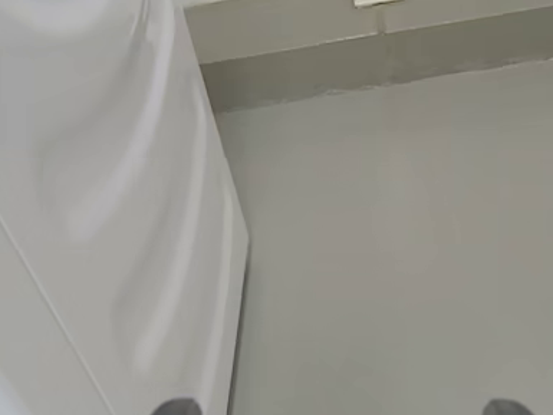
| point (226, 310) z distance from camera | 57.0cm |
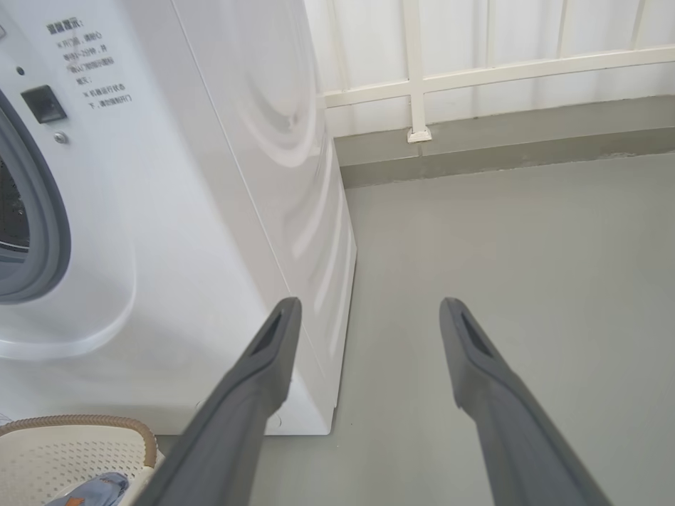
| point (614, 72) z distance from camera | 85.0cm |
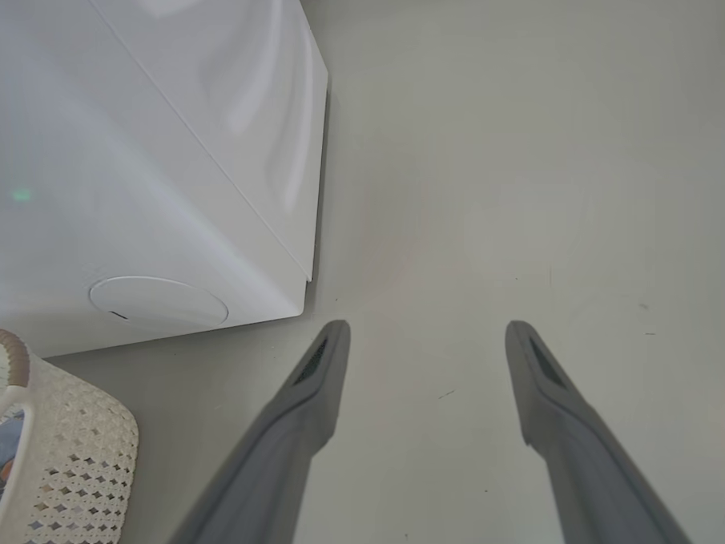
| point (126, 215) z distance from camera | 25.4cm |
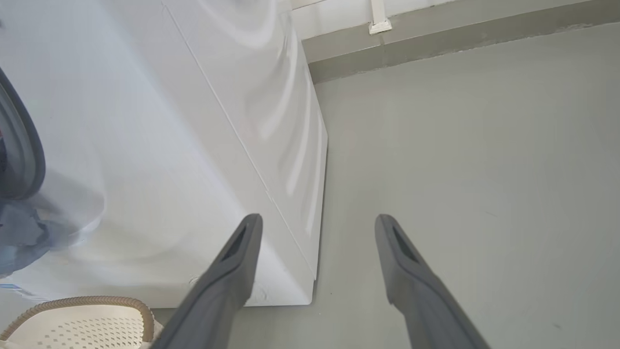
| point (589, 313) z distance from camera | 30.6cm |
